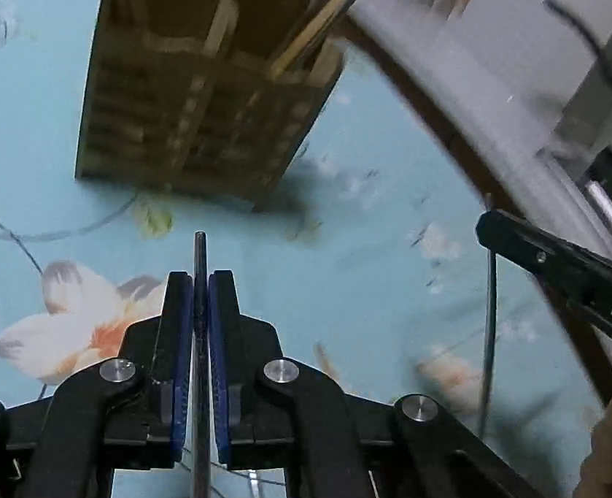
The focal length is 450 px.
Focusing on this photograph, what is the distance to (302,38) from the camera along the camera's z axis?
27.3cm

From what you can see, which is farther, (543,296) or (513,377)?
(543,296)

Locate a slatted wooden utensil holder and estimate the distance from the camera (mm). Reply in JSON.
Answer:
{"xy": [203, 122], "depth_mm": 262}

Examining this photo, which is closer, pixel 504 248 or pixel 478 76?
pixel 504 248

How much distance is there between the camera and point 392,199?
1.411 ft

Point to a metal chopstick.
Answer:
[198, 261]

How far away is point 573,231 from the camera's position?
489 millimetres

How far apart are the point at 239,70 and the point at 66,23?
0.280m

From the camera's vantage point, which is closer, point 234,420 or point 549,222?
point 234,420

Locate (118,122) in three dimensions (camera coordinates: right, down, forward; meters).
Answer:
(-0.112, -0.075, 0.246)

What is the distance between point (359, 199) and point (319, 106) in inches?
5.85

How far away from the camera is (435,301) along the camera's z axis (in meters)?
0.368

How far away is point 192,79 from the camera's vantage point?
23.6 cm

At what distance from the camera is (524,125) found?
67.5 centimetres

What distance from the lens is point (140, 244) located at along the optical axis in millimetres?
266

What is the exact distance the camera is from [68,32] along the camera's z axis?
1.202ft

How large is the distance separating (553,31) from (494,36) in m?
0.149

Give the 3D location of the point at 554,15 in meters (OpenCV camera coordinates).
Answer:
(0.521, -0.410, 0.705)

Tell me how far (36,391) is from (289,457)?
0.550ft
